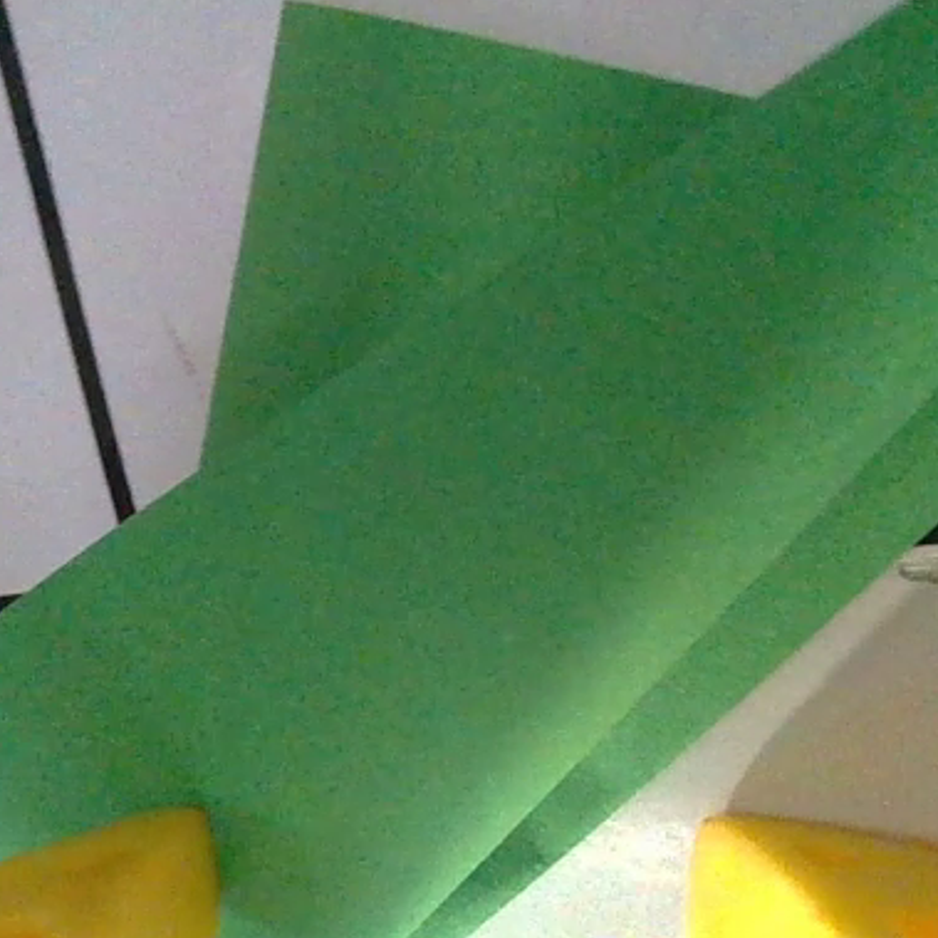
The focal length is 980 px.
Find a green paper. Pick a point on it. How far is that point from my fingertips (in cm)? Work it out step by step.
Where the fingertips would meet: pixel (459, 856), depth ≈ 9.3 cm
Green paper: pixel (365, 639), depth ≈ 8.7 cm
Ahead = object depth − fingertip depth = 8.7 − 9.3 = -0.6 cm
Right of the fingertips ≈ -0.8 cm
Down from the fingertips ≈ -2.2 cm
Distance = √(ahead² + right² + down²) = √((-0.6)² + (-0.8)² + (-2.2)²) = 2.4 cm
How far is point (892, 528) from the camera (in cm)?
7.5
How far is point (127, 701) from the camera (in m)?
0.10
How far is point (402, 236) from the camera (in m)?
0.09
